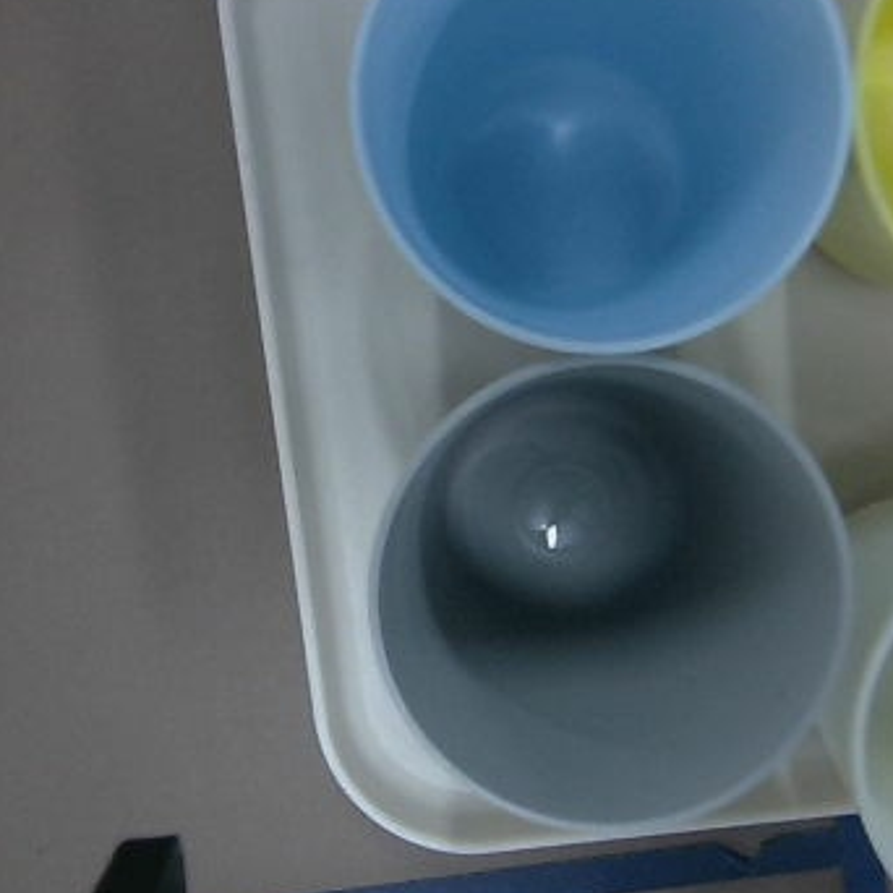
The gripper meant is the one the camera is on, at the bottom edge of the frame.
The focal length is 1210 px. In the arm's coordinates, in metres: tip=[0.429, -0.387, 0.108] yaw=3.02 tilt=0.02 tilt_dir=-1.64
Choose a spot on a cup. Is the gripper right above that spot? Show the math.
Cup: at (614, 594)
Spot straight below the gripper: (526, 737)
Offset right in the picture ~ 0.022 m
Offset up in the picture ~ 0.013 m
Picture right, in the arm's axes = (cos(yaw), sin(yaw)) = (cos(3.02), sin(3.02)) = (-0.993, 0.121)
Picture up, in the arm's axes = (-sin(yaw), cos(yaw)) = (-0.121, -0.993)
Move = offset right * picture right + offset up * picture up = 0.022 * (-0.993, 0.121) + 0.013 * (-0.121, -0.993) = (-0.023, -0.010) m
New position = tip + move = (0.429, -0.387) + (-0.023, -0.010) = (0.406, -0.397) m
Distance to move = sqrt((-0.023)**2 + (-0.010)**2) = 0.025 m
Lined up (within 0.02 m)? 0.025 >= 0.02, so no
